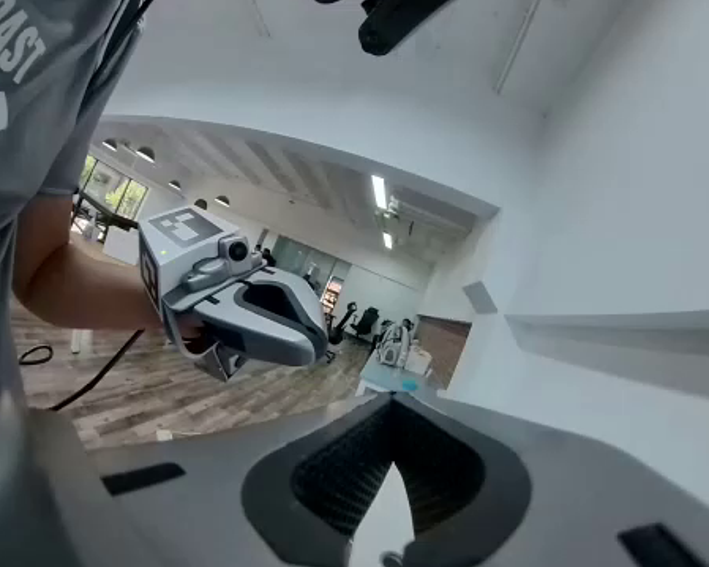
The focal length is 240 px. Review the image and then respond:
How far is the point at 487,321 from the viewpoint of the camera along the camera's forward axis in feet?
4.099

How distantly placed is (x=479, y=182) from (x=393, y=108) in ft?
2.694

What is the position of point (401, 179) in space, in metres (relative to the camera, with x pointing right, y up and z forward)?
(0.307, 0.712, 1.510)

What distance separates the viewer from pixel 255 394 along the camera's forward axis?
7.197 ft

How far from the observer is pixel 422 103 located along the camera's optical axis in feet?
4.656

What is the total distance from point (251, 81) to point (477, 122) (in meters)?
1.992

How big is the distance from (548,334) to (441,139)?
1.352 m

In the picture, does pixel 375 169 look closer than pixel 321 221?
Yes

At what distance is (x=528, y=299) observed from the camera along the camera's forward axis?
0.898 m

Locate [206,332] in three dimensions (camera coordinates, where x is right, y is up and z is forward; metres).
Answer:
(-0.124, -0.040, 0.185)

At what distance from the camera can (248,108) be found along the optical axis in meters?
1.693

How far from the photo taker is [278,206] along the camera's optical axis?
231.89 inches

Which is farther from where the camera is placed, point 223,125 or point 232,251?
point 223,125

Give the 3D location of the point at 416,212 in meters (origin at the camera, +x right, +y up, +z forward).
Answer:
(0.905, 1.074, 3.387)

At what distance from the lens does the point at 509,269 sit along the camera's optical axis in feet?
3.651

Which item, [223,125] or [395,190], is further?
[395,190]

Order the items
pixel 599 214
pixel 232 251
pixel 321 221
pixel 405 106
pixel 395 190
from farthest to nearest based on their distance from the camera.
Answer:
pixel 321 221
pixel 395 190
pixel 405 106
pixel 599 214
pixel 232 251

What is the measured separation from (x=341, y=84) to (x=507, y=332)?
2110mm

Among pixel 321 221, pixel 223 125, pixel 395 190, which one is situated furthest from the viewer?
pixel 321 221

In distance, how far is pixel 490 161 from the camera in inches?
50.91

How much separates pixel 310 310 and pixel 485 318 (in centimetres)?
139.7

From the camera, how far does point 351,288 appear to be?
17.759ft

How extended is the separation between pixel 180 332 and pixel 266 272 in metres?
0.094
